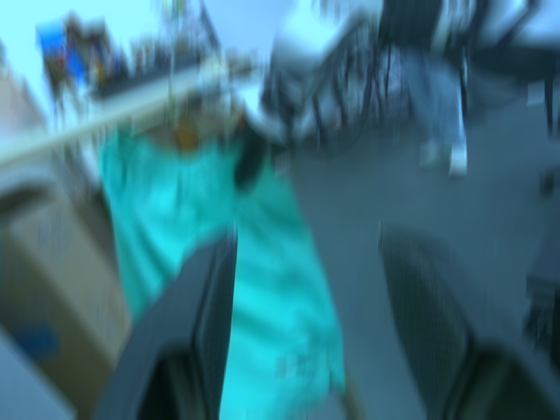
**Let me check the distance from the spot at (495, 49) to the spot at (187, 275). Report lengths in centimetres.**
About 29.0cm apart.

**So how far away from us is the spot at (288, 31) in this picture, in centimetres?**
Around 29.6cm.

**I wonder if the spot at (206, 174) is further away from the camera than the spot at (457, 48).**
Yes

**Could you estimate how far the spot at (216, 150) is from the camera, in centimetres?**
The depth is 35.3cm.

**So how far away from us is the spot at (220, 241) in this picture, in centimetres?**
I'd say 9.1cm.

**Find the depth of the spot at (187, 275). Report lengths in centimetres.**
It's about 7.7cm away.

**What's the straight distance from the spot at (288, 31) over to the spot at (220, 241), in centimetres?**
Approximately 26.3cm.

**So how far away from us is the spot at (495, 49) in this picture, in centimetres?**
25.7cm from the camera.

